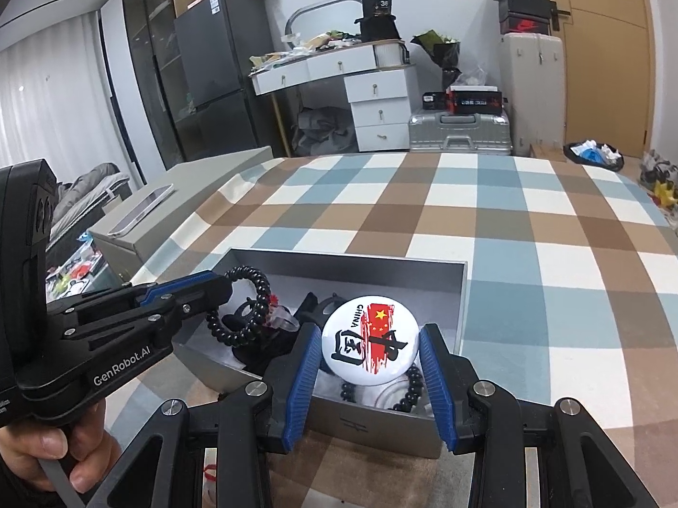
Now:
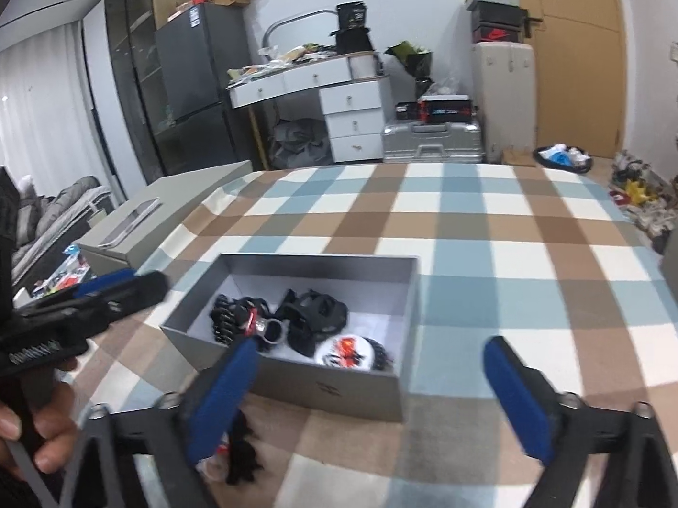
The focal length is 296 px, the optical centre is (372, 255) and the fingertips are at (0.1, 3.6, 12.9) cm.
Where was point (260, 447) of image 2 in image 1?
[273, 479]
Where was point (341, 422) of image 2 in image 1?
[368, 456]
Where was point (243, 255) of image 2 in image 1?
[258, 251]
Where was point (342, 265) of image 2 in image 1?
[375, 268]
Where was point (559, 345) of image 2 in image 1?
[611, 366]
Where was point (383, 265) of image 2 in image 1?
[426, 270]
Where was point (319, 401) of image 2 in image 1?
[343, 433]
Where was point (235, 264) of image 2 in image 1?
[249, 260]
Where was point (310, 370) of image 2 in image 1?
[333, 405]
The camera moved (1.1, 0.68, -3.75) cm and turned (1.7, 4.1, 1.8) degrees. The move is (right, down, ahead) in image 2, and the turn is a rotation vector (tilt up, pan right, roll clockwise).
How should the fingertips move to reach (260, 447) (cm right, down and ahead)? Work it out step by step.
Same point in image 1: (273, 479)
Lens distortion: too large to triangulate
Depth ≈ 16.2 cm
Right of the camera ≈ -7.7 cm
Down from the camera ≈ 13.3 cm
Offset = (right, down, depth) − fingertips = (-7.7, 13.3, 16.2) − (0.1, 3.6, 12.9) = (-7.8, 9.7, 3.3) cm
Between the fingers? no
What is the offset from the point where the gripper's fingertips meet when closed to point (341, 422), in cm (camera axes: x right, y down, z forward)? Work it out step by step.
Same point in image 1: (368, 456)
Lens distortion: too large to triangulate
Depth ≈ 17.7 cm
Right of the camera ≈ -2.1 cm
Down from the camera ≈ 11.3 cm
Offset = (right, down, depth) − fingertips = (-2.1, 11.3, 17.7) − (0.1, 3.6, 12.9) = (-2.2, 7.7, 4.8) cm
Between the fingers? no
